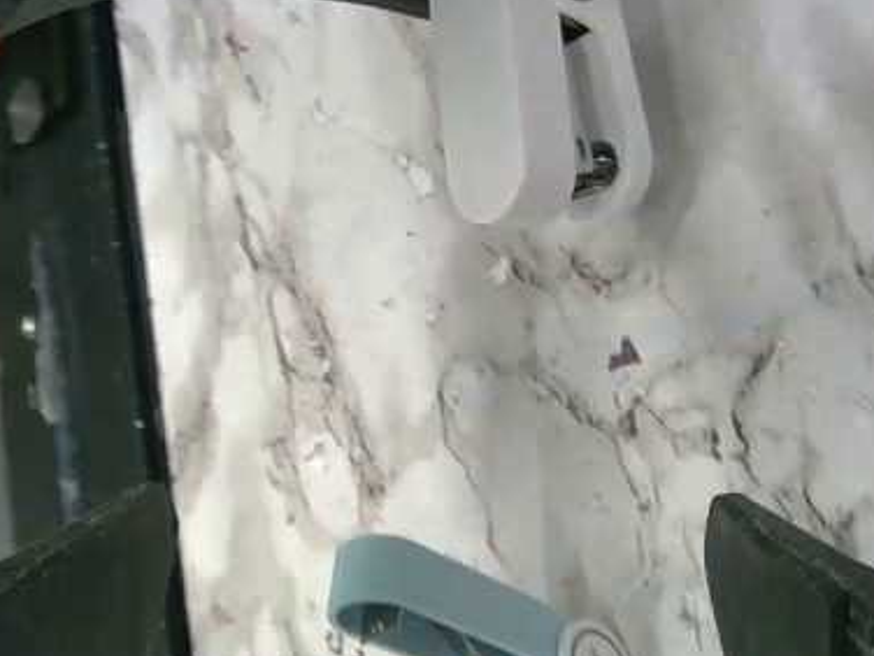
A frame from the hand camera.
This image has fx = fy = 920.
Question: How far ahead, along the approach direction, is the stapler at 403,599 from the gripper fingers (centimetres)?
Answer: 0.8 centimetres from the fingertips.

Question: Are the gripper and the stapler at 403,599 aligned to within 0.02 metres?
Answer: no

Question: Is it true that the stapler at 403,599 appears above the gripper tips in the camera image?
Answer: No.

